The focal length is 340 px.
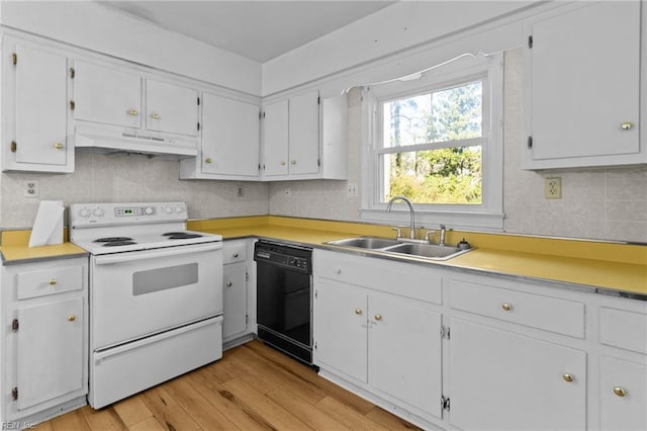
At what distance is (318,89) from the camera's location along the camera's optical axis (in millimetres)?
2922

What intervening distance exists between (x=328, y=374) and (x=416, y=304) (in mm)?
919

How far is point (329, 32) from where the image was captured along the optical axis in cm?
277

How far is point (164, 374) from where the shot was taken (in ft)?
7.41

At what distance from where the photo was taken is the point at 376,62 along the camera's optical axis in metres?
2.47

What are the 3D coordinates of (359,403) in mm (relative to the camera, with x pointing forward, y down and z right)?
(2068, 1135, 217)

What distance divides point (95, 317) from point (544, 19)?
114 inches

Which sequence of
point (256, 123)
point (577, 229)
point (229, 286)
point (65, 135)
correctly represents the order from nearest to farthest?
point (577, 229), point (65, 135), point (229, 286), point (256, 123)

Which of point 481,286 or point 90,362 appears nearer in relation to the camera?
point 481,286

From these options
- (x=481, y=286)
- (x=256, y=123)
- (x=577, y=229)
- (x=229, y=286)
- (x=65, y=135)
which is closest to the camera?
(x=481, y=286)

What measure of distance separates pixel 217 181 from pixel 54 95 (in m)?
1.44

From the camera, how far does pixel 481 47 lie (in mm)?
1956

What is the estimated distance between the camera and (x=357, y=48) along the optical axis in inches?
101

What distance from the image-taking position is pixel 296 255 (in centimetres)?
247

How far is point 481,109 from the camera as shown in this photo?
91.0 inches

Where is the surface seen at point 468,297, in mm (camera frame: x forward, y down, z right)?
(1626, 392, 690)

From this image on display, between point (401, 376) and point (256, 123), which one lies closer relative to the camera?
point (401, 376)

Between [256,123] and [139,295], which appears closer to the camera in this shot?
[139,295]

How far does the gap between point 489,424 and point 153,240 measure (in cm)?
227

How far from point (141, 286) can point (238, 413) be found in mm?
973

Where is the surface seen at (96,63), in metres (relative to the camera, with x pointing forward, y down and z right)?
(2.36, -1.05, -1.57)

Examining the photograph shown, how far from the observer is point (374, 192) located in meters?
2.89

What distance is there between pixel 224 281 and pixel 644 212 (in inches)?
105
